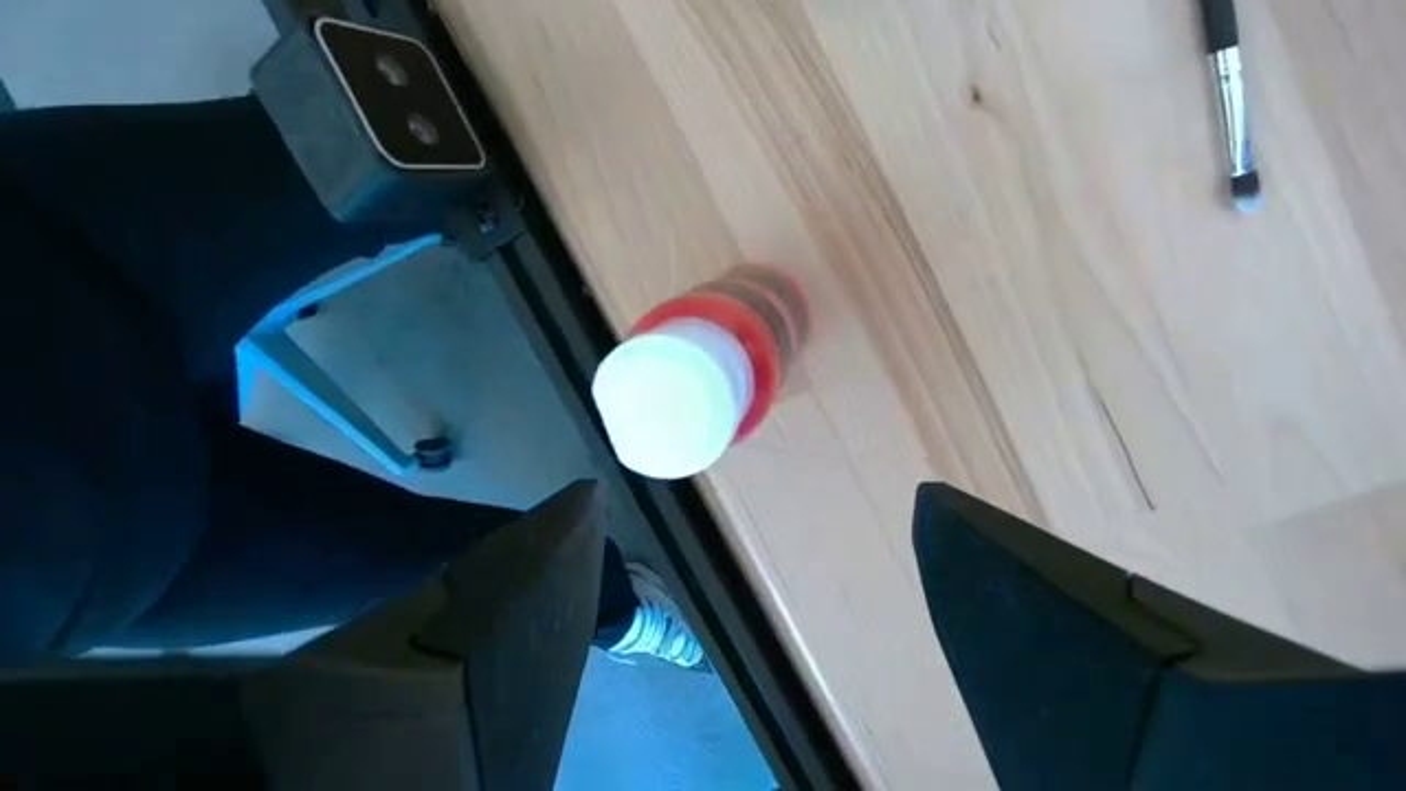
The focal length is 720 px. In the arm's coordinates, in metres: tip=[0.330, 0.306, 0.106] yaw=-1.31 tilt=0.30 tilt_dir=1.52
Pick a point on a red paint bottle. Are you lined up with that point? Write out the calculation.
Red paint bottle: at (693, 394)
Where the gripper would land: (843, 355)
Error right in the picture ≈ -0.017 m
Error up in the picture ≈ 0.013 m (as if seen from straight overhead; perspective puts the point's pixel below the landing spot)
Picture right, in the arm's axes = (cos(yaw), sin(yaw)) = (cos(-1.31), sin(-1.31)) = (0.258, -0.966)
Picture up, in the arm's axes = (-sin(yaw), cos(yaw)) = (0.966, 0.258)
Move = error right × picture right + error up × picture up = -0.017 × (0.258, -0.966) + 0.013 × (0.966, 0.258) = (0.008, 0.020) m
Goal = tip + move = (0.330, 0.306) + (0.008, 0.020) = (0.338, 0.326) m
Distance to move = √(0.008² + 0.020²) = 0.022 m
Lined up (within 0.02 m)? 0.022 ≥ 0.02, so no
